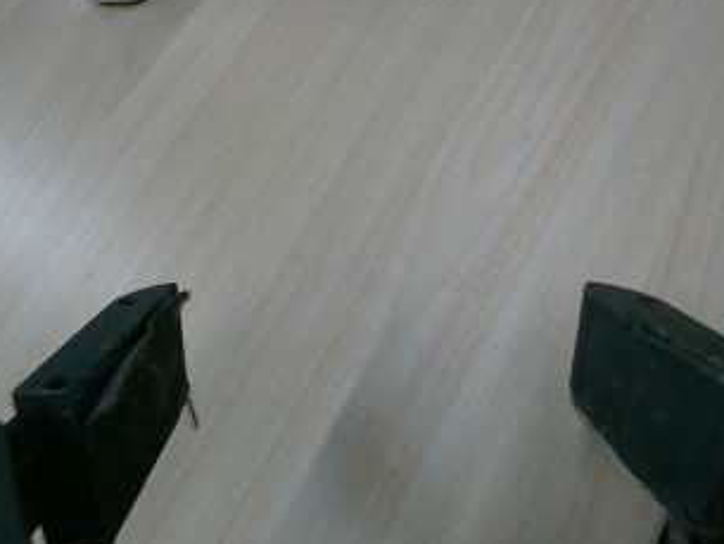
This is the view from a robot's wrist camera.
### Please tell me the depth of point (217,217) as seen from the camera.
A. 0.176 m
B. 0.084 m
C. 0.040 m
A

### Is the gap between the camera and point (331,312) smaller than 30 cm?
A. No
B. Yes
B

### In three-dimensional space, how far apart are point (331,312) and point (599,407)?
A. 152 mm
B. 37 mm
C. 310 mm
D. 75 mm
D

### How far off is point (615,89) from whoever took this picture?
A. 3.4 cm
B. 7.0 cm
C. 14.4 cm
C

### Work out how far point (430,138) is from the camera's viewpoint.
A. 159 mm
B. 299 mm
A

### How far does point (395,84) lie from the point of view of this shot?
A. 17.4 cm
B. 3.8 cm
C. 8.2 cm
A

